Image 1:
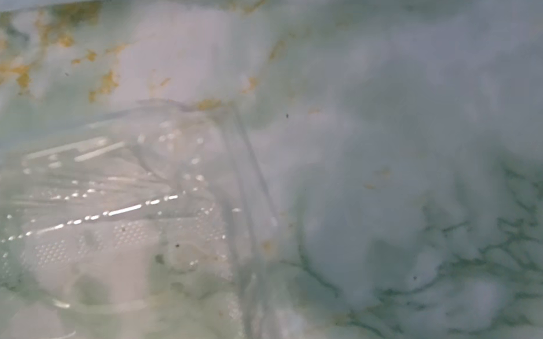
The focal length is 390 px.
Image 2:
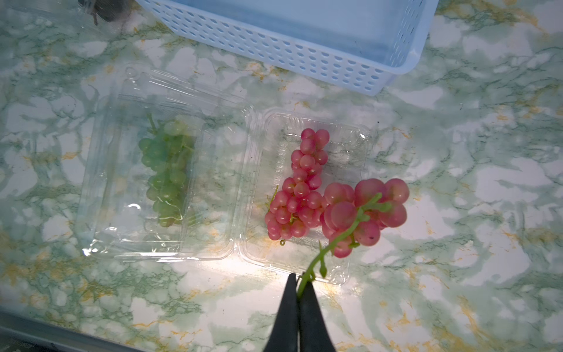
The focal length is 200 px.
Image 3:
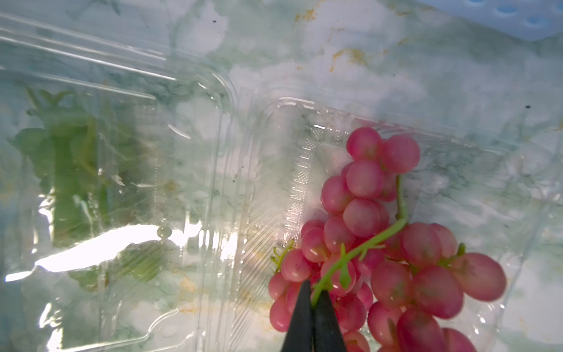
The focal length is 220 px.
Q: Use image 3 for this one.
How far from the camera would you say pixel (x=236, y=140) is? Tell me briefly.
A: About 16.3 centimetres from the camera.
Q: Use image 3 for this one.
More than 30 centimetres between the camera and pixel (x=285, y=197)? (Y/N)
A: N
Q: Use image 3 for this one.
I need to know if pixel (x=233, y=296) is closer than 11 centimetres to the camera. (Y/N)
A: N
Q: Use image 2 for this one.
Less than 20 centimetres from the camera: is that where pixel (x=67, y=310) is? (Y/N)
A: N
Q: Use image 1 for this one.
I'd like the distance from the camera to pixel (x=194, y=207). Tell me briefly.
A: That's 12.6 centimetres.
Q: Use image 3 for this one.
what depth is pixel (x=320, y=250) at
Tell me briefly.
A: Roughly 12.5 centimetres from the viewpoint.
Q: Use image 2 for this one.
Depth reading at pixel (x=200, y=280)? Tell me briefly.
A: It's about 28.3 centimetres away.
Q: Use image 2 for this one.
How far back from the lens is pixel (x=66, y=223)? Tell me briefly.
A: Somewhere near 30.3 centimetres.
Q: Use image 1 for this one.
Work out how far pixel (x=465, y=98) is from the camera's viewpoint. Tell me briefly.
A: About 10.0 centimetres.
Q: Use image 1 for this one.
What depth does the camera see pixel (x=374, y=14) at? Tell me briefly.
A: Close to 10.5 centimetres.
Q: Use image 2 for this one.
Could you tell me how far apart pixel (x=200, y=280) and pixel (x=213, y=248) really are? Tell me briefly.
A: The distance is about 4.7 centimetres.
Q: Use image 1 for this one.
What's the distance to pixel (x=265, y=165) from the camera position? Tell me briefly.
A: I'd estimate 11.8 centimetres.
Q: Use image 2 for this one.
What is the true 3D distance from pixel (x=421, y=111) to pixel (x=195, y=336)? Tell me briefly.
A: ~43.3 centimetres
